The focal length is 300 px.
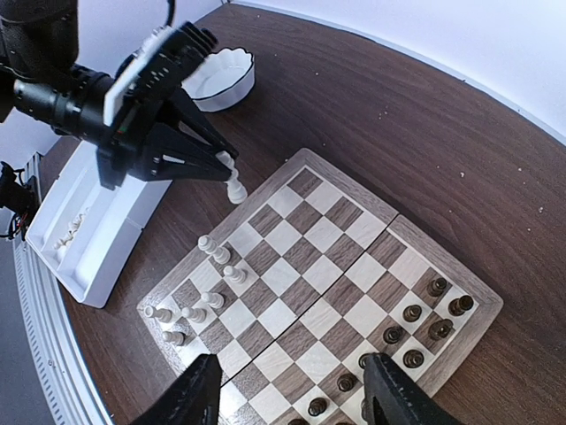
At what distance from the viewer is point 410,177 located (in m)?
0.336

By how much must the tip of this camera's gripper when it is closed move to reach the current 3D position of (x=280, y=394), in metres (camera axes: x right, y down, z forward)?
(-0.008, 0.115, 0.149)

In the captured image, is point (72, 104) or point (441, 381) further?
point (441, 381)

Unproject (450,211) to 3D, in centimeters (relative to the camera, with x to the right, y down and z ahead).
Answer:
(18.4, 0.1, 30.4)

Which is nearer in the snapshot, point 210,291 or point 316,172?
point 210,291

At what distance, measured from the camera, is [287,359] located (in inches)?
10.06

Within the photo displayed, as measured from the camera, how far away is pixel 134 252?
38.7 cm

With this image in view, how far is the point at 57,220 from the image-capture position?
0.421 metres

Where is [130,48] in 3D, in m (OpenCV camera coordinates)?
(-0.438, -0.451, 0.675)

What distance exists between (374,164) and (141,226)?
327 millimetres

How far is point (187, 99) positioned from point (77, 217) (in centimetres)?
37.4

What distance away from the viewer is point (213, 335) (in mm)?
283

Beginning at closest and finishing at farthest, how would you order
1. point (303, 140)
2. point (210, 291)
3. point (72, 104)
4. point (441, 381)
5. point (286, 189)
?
1. point (72, 104)
2. point (441, 381)
3. point (210, 291)
4. point (286, 189)
5. point (303, 140)

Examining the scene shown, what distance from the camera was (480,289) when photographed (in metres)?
0.237

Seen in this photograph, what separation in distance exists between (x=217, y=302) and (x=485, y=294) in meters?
0.264

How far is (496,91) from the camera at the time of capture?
371mm

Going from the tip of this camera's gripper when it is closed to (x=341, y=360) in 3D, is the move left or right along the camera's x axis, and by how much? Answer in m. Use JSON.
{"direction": "right", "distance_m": 0.047}

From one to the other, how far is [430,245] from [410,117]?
195mm

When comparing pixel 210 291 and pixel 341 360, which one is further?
pixel 210 291

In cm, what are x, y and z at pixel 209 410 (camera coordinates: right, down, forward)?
(-2.6, 6.7, 8.4)

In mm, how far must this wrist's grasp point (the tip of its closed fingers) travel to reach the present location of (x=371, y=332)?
182

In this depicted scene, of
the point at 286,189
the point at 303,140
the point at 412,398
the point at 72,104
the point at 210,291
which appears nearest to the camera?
the point at 412,398

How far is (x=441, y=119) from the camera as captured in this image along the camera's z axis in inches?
14.22

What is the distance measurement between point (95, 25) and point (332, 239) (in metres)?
0.790

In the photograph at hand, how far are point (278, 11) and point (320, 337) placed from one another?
683mm

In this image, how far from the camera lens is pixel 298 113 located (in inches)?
16.73

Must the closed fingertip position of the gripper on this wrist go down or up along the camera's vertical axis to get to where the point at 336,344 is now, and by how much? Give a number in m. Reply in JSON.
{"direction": "down", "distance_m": 0.068}
